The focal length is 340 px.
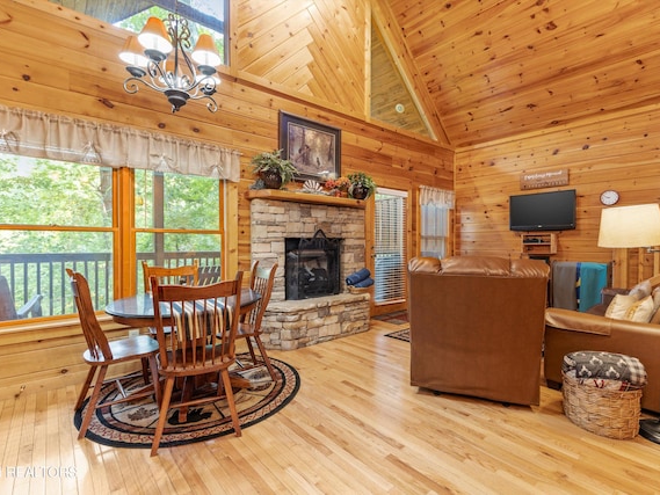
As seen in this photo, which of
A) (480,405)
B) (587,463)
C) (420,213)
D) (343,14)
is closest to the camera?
(587,463)

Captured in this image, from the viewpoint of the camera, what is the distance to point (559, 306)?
4.91m

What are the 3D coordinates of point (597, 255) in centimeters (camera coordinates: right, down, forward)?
(395, 12, 490)

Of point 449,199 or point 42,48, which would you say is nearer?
point 42,48

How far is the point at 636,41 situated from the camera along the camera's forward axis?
4.08 metres

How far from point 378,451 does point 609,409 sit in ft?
4.57

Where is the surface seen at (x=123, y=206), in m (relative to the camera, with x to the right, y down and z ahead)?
(-1.90, -0.37, 3.27)

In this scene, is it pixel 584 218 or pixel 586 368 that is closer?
pixel 586 368

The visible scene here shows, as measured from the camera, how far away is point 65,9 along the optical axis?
2.99m

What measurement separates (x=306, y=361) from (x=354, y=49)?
4489 mm

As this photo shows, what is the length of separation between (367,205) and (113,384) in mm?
3754

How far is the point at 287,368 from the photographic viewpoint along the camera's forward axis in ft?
10.5

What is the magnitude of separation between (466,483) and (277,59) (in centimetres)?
457

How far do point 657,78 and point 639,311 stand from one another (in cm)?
390

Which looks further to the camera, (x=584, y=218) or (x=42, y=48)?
(x=584, y=218)

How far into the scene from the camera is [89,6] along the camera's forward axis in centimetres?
315

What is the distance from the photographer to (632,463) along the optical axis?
175cm

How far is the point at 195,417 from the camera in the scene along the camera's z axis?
2.35 m

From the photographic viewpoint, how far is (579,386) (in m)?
2.08

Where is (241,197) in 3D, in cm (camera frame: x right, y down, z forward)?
(-100, -57, 399)

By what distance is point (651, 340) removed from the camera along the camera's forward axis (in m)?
2.11

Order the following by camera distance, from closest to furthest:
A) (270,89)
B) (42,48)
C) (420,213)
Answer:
(42,48), (270,89), (420,213)

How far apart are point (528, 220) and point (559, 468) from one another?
183 inches
